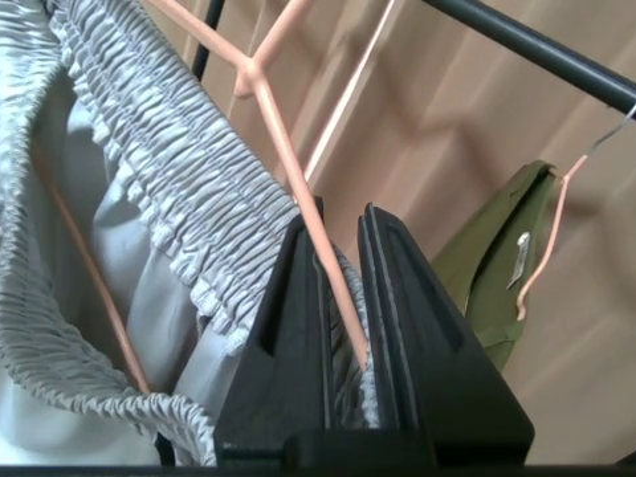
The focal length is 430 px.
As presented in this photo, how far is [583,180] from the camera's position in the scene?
472 mm

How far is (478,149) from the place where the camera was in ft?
1.717

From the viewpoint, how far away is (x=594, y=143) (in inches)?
17.90

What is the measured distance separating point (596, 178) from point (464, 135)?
0.495 ft

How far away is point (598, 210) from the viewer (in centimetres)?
47.3

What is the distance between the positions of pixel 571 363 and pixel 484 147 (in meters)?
0.306

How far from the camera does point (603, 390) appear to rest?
1.802 feet

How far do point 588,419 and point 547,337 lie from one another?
0.442 ft

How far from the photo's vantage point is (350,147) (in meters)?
0.625

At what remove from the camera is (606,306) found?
507 mm

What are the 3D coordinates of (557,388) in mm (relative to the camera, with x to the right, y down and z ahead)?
(326, 206, 582)

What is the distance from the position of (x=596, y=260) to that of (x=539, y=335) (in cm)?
12.9

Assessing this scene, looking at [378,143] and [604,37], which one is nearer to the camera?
[604,37]

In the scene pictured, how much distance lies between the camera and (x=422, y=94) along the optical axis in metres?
0.531

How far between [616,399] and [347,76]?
547 millimetres

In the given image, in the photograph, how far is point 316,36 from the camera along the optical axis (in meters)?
0.582

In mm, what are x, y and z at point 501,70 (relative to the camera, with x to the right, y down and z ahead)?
(203, -186, 473)

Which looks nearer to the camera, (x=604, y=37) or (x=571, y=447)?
(x=604, y=37)

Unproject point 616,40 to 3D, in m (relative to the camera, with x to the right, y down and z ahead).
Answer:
(0.288, -0.191, 0.410)

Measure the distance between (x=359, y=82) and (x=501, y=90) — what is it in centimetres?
17.9
